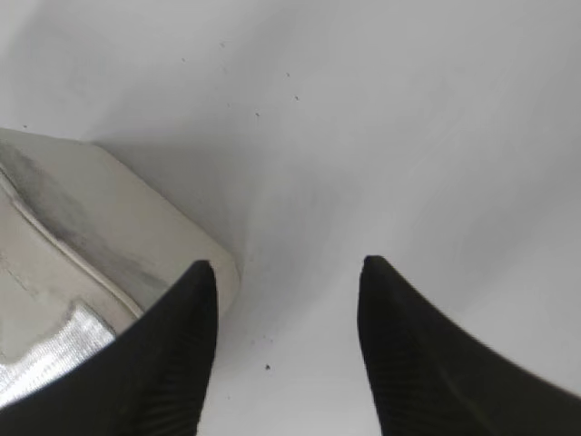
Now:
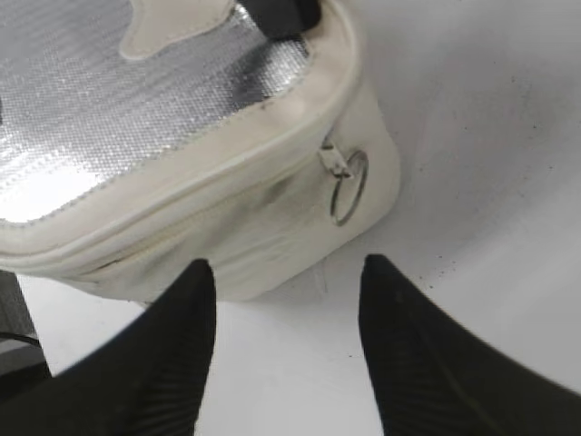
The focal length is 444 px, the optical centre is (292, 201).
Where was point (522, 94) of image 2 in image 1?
[322, 234]
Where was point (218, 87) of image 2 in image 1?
hidden
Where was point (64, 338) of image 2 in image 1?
out of view
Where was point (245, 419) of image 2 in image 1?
out of view
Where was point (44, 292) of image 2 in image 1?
out of view
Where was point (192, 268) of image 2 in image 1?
on the gripper
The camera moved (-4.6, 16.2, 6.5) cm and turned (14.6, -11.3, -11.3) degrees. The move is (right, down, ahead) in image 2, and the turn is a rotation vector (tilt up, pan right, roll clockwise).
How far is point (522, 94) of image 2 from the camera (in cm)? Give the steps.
In image 1: (322, 234)
Lens distortion: small
Corrected for the turn = (322, 234) rotated by (-14.6, 11.3, 11.3) degrees = (397, 370)
Parallax in y = 370 − 94 = 276 px
Pixels from centre = 370 − 201 = 169 px
Depth = (focal length × move down − pixels from centre × move ahead) / parallax = (444 × 16.2 − 169 × 6.5) / 276 = (7192.8 − 1098.5) / 276 = 6094.3 / 276 = 22.1 cm
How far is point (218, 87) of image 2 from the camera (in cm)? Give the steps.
In image 1: hidden, so can't triangulate
Estimated depth ≈ 12.9 cm
